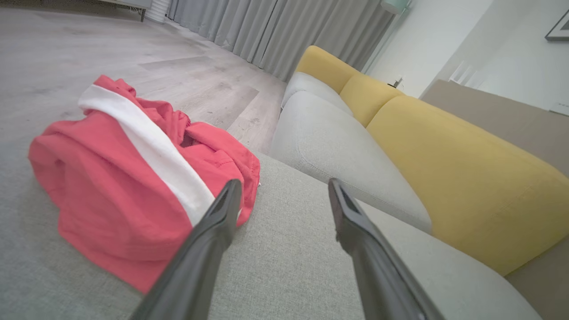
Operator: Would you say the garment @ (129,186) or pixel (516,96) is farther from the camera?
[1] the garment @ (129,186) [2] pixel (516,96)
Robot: 2
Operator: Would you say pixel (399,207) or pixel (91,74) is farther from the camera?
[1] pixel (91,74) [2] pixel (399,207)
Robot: 1
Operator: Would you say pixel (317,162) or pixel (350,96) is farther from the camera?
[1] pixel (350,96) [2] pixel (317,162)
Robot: 1
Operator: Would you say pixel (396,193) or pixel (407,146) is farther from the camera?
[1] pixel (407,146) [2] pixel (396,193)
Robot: 1
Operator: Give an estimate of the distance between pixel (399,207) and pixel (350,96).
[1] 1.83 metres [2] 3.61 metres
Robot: 1
